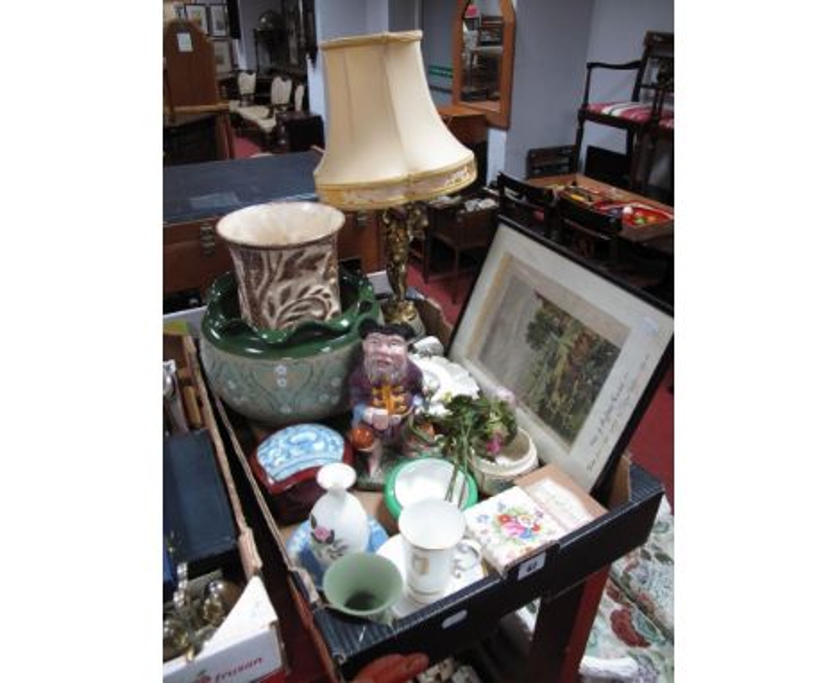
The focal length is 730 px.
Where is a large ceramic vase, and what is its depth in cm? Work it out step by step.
Pixel: (285, 356)
Endpoints: (204, 365), (360, 347)
Size in the image = sqrt((360 - 204)**2 + (365 - 347)**2) = 157 px
True size ~ 22.6 cm
Distance from the camera = focal length * true size / size in the image = 730 * 22.6 / 157 = 105.1 cm
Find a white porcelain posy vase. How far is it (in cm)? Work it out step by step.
Pixel: (337, 515)
Endpoints: (337, 558), (338, 463)
Size in the image = sqrt((338 - 337)**2 + (558 - 463)**2) = 95 px
True size ~ 11.1 cm
Distance from the camera = focal length * true size / size in the image = 730 * 11.1 / 95 = 85.3 cm
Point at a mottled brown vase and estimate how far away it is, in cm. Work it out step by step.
Pixel: (285, 261)
Endpoints: (274, 202), (295, 324)
Size in the image = sqrt((295 - 274)**2 + (324 - 202)**2) = 124 px
True size ~ 18.0 cm
Distance from the camera = focal length * true size / size in the image = 730 * 18.0 / 124 = 106.0 cm
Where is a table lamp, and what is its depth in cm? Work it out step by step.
Pixel: (385, 145)
Endpoints: (371, 38), (414, 317)
Size in the image = sqrt((414 - 371)**2 + (317 - 38)**2) = 282 px
True size ~ 40.9 cm
Distance from the camera = focal length * true size / size in the image = 730 * 40.9 / 282 = 105.9 cm
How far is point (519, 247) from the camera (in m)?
1.107
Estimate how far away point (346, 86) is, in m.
1.032
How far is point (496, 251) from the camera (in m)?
1.150
